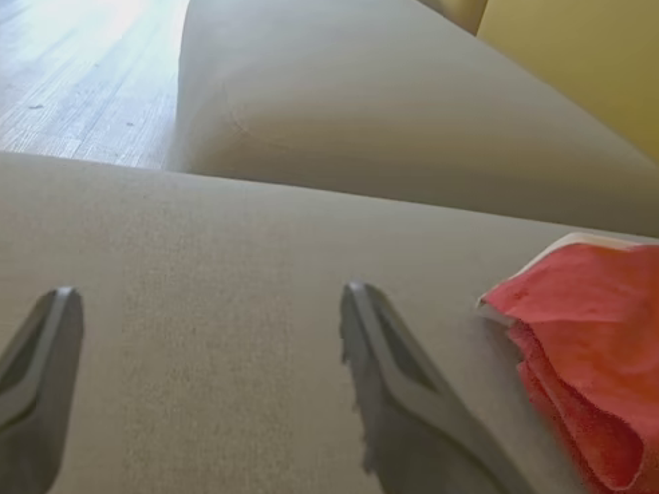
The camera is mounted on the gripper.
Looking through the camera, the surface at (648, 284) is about 363 mm away.
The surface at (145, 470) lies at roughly 239 mm from the camera.
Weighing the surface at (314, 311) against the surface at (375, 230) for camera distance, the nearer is the surface at (314, 311).
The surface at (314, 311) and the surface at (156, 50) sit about 1929 mm from each other.
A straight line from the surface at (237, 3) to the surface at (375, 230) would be 865 mm long.
